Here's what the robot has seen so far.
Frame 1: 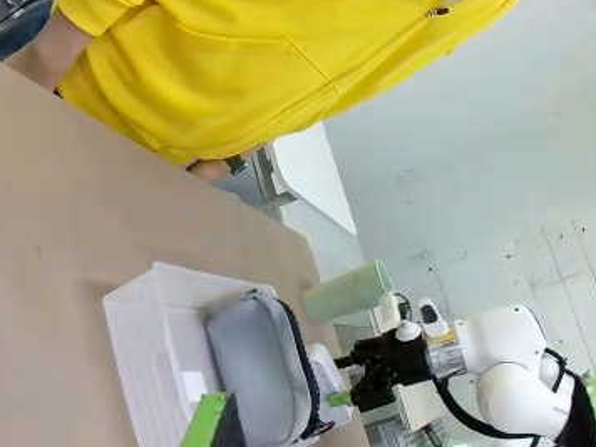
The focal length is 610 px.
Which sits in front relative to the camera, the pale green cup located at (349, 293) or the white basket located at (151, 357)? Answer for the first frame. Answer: the white basket
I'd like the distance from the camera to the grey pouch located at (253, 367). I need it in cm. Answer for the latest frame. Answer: 72 cm
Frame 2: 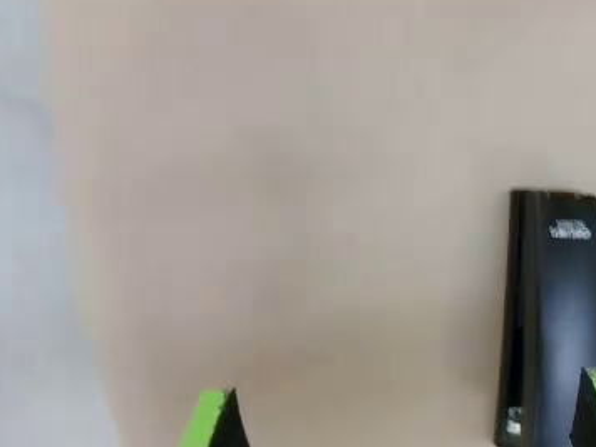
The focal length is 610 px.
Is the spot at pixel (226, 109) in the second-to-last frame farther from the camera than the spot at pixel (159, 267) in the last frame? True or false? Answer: true
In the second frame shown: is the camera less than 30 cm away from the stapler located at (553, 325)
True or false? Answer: true
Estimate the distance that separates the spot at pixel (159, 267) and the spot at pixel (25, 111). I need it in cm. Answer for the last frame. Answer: 107 cm
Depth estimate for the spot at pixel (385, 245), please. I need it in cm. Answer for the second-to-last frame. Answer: 305 cm
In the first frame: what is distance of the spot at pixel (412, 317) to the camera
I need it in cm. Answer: 90 cm
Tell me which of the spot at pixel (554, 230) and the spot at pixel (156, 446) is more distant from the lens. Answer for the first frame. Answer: the spot at pixel (554, 230)
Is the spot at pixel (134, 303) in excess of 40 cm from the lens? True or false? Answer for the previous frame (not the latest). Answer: true
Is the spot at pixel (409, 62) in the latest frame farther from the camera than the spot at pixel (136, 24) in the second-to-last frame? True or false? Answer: false
